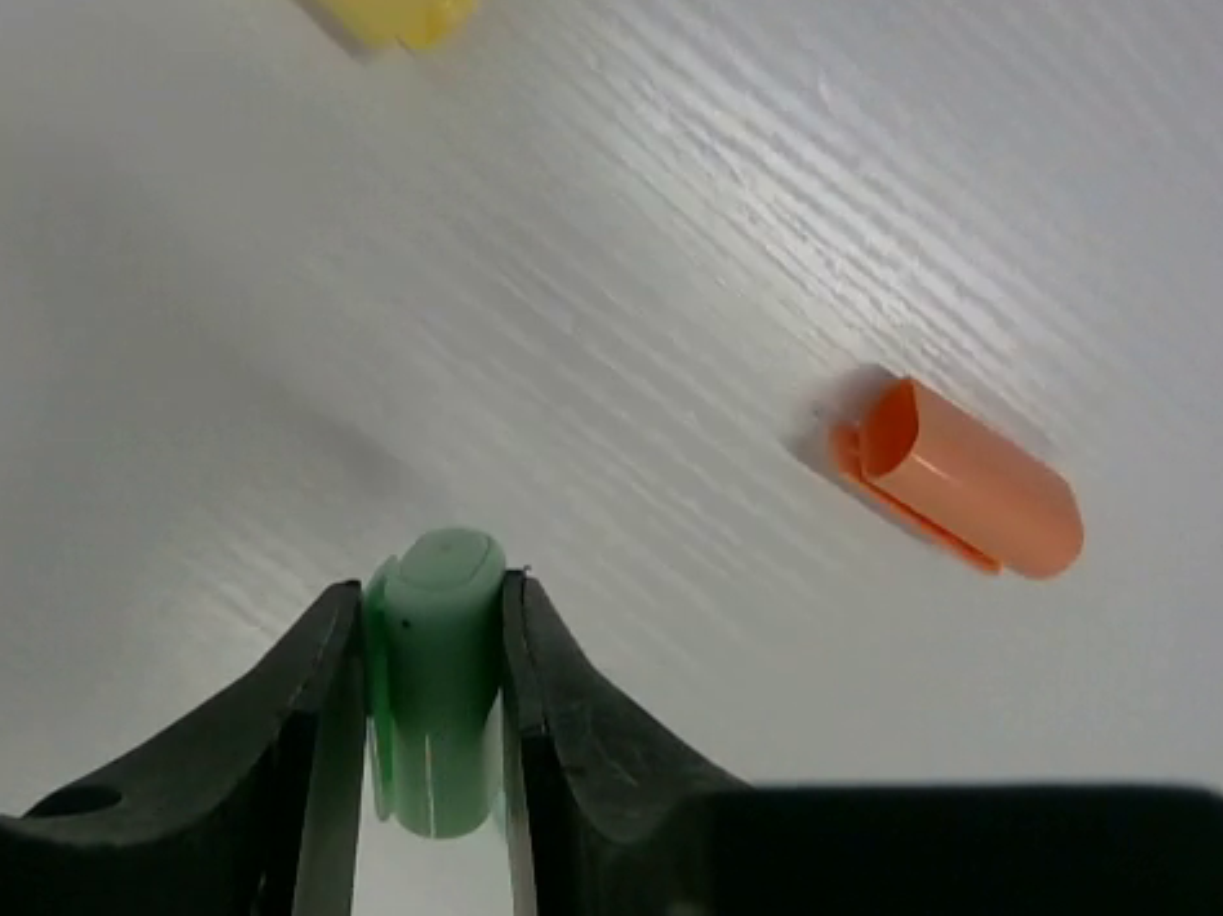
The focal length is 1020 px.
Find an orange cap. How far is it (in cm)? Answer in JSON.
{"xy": [950, 476], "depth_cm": 17.4}
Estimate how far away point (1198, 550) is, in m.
0.204
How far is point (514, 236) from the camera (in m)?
0.176
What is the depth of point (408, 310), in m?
0.179
